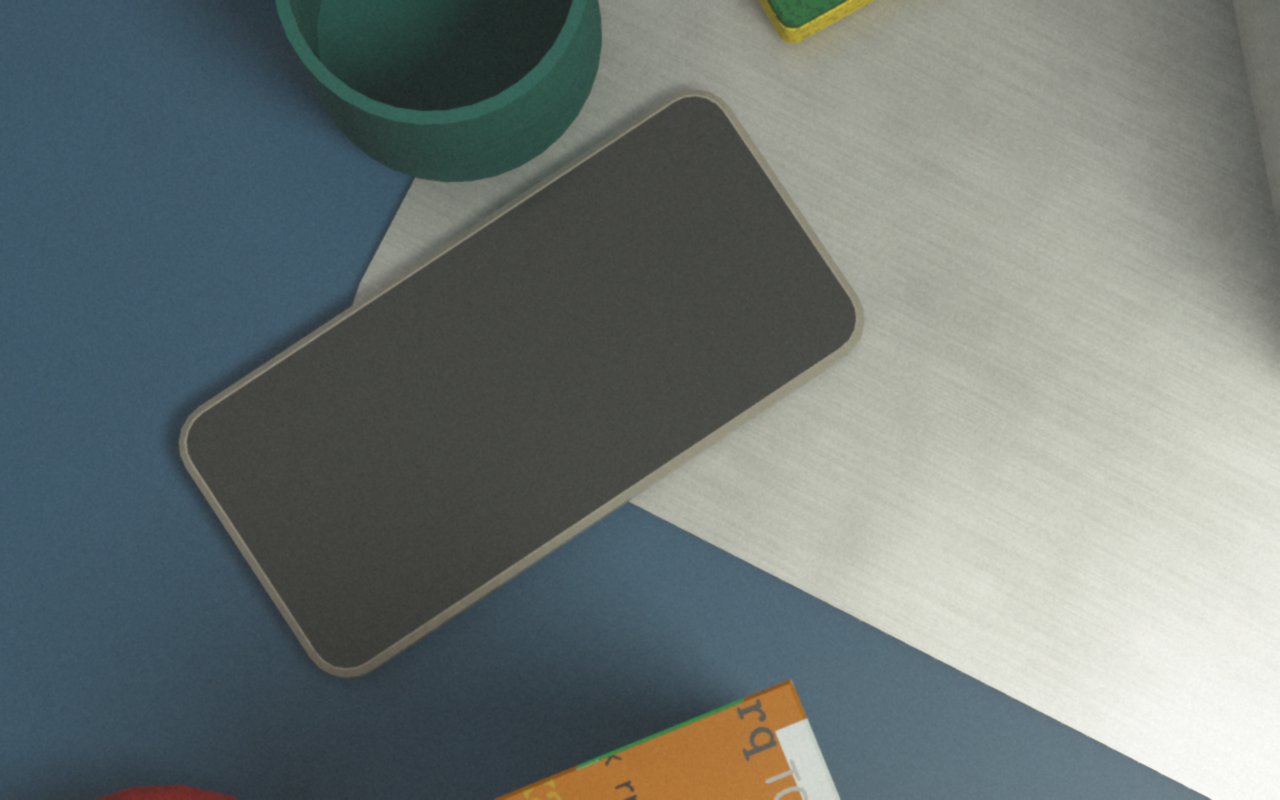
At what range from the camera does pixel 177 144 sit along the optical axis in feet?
3.519

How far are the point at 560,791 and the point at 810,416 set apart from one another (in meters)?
0.225

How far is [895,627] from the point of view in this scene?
3.452 feet

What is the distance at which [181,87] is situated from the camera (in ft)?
3.524

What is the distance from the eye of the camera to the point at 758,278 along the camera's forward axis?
3.459 ft

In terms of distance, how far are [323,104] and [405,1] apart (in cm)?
3.2

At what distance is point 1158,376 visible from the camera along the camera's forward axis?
1.058 meters

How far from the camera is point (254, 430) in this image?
3.455 feet

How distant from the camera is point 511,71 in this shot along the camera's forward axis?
1.066 metres

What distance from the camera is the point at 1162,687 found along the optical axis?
1.049 metres

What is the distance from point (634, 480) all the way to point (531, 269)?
0.055 meters

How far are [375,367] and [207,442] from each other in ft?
0.141

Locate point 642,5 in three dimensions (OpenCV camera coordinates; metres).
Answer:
(0.001, -0.094, 1.071)

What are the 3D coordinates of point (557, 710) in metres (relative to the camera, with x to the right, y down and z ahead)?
(-0.019, 0.073, 1.055)

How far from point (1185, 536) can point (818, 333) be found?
0.098m

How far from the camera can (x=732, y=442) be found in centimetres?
105.8

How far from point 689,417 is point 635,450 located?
0.049 ft

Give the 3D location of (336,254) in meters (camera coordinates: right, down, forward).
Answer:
(-0.072, -0.035, 1.069)
